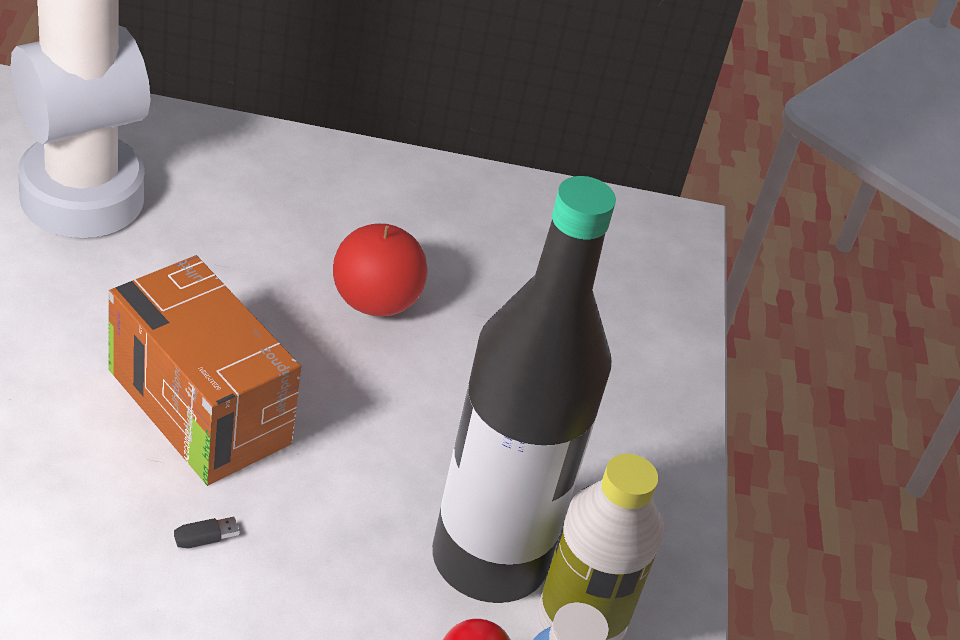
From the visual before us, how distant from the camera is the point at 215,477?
1028mm

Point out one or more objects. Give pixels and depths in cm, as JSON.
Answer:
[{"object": "bottle", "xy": [606, 545], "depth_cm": 91.5}]

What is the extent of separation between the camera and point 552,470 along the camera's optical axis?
3.004ft

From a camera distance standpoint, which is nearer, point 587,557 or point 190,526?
point 587,557

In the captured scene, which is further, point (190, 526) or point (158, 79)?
point (158, 79)

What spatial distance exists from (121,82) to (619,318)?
39.9 centimetres

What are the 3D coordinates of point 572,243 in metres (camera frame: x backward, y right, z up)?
(-0.824, 0.047, 0.039)

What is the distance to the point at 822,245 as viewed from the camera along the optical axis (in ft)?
9.02

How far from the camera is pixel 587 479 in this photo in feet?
3.56

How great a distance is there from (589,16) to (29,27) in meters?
1.59

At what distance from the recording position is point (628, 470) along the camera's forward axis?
0.91 meters

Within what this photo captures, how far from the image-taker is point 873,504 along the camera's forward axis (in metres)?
2.34

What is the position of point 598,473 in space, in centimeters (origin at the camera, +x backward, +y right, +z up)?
(-109.0, 8.0, -10.4)

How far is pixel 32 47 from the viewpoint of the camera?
1093mm

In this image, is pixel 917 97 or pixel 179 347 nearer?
pixel 179 347

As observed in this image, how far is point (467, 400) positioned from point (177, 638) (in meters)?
0.22

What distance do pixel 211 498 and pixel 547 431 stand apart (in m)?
0.25

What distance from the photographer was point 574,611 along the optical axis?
34.29 inches
